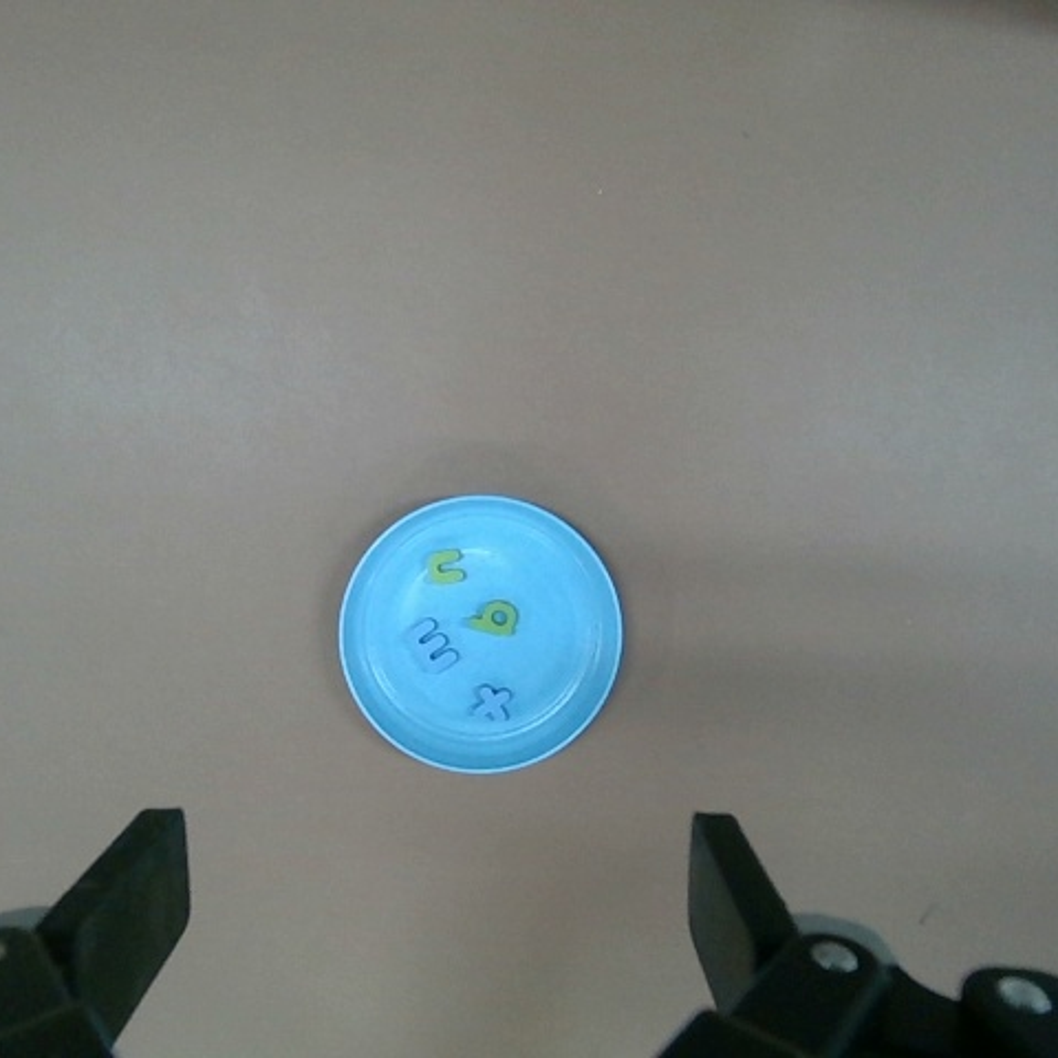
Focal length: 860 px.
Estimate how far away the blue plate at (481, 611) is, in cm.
61.0
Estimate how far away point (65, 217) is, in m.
0.591
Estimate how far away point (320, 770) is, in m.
0.636
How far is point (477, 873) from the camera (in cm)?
64.7
